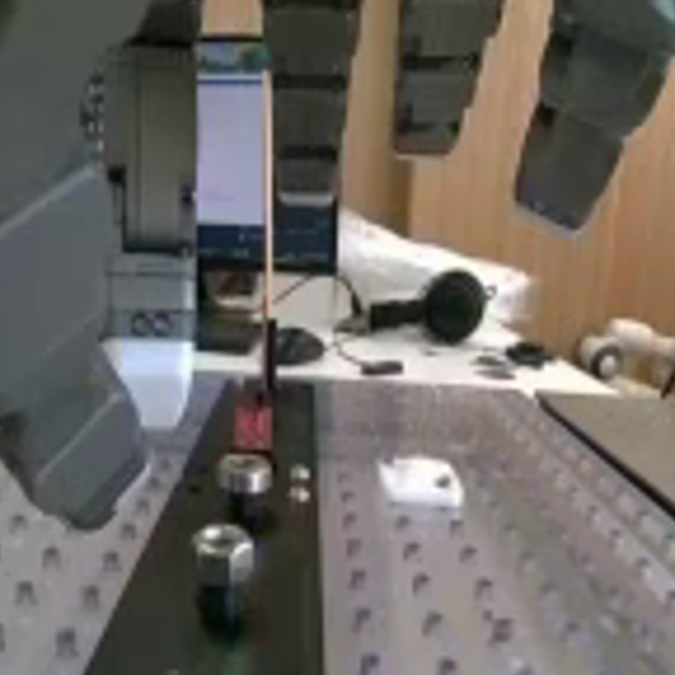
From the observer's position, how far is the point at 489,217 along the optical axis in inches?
107.63

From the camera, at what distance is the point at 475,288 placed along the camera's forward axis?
3.781 ft

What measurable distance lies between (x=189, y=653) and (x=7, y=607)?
3.00 inches

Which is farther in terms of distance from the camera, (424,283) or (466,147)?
(466,147)

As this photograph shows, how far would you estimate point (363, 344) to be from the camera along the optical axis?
109.9 cm

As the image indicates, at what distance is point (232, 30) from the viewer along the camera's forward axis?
2.800 m

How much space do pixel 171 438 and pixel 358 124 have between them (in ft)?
8.565

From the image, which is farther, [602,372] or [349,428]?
[602,372]

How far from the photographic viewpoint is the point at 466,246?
2.733m

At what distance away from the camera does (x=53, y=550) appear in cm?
24.9

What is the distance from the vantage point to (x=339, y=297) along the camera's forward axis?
1.352 metres

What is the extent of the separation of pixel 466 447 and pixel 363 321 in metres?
0.836

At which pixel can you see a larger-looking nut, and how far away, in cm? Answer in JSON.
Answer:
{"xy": [222, 555], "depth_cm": 20.1}

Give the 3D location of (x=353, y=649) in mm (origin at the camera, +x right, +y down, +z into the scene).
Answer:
(5, 78, 210)

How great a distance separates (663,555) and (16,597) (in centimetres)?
26.9

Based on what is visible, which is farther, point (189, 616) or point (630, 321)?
point (630, 321)

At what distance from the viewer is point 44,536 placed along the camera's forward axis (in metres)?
0.258

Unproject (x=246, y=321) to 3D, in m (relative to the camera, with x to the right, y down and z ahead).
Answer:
(-0.163, -0.021, 1.137)
